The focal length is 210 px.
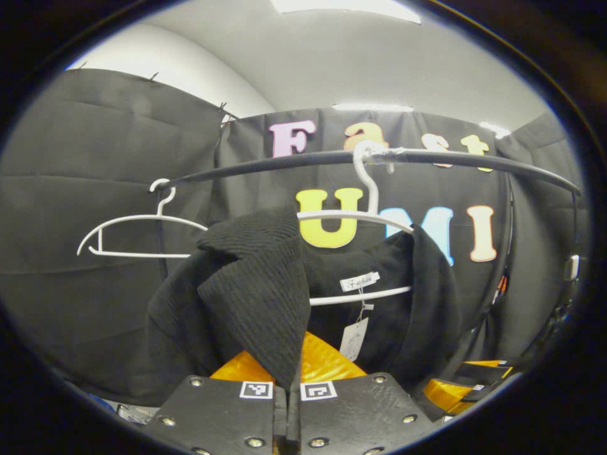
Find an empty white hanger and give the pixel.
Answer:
(134, 221)

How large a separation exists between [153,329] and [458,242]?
37.39 inches

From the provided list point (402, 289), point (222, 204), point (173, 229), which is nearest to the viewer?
point (402, 289)

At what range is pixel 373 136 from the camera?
2.989 ft

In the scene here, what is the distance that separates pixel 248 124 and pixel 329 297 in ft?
4.653

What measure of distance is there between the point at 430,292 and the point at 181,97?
1.539 m

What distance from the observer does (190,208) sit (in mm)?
957

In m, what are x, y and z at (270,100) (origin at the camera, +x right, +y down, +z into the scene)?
(-0.489, -2.381, 2.685)

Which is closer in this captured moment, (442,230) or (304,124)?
(442,230)

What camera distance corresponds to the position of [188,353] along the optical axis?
119 mm

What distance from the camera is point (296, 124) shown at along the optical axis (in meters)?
1.111

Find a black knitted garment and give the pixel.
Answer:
(255, 284)

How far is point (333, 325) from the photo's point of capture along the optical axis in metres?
0.204

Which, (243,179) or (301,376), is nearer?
(301,376)

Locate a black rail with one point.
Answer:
(451, 158)

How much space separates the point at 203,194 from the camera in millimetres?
1040

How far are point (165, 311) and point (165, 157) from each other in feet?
3.400

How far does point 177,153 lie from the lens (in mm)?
881

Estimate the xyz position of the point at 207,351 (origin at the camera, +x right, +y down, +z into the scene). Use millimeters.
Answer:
(-78, 118, 125)

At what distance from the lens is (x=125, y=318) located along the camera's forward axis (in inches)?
19.78
